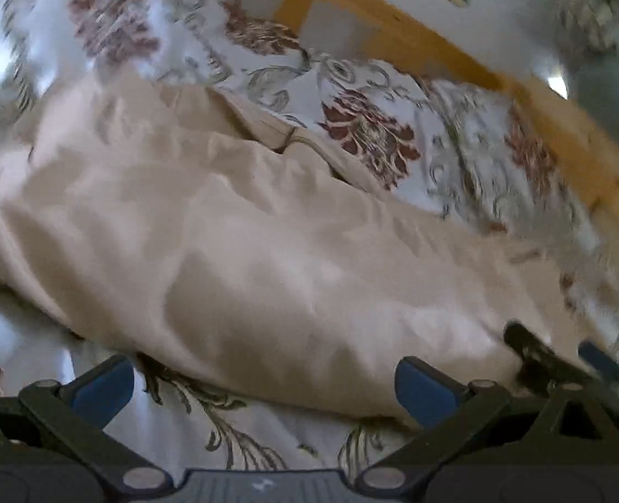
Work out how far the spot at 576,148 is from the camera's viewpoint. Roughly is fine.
Roughly 67 centimeters.
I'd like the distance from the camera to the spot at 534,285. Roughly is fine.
Maybe 43 centimeters.
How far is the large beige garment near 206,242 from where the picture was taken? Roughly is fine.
Looks like 18 centimeters.
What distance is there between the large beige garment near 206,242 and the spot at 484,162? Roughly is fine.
54 centimeters
